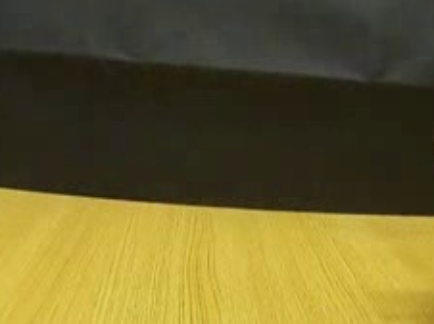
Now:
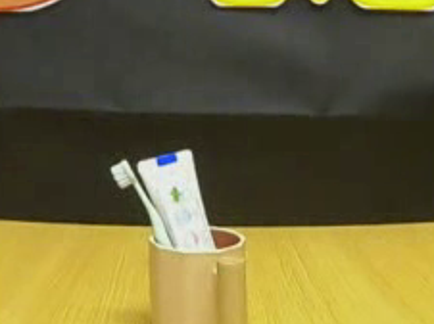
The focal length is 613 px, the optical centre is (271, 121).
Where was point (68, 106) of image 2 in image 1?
[68, 52]
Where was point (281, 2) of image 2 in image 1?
out of view
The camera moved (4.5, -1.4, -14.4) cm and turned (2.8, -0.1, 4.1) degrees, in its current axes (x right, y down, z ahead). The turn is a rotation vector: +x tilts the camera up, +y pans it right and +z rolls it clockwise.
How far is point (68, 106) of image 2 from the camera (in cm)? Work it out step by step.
In image 1: (68, 52)
Lens distortion: too large to triangulate
Estimated depth ≈ 80.4 cm
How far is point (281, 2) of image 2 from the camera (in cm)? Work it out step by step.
In image 1: out of view, so can't triangulate
Estimated depth ≈ 85.5 cm
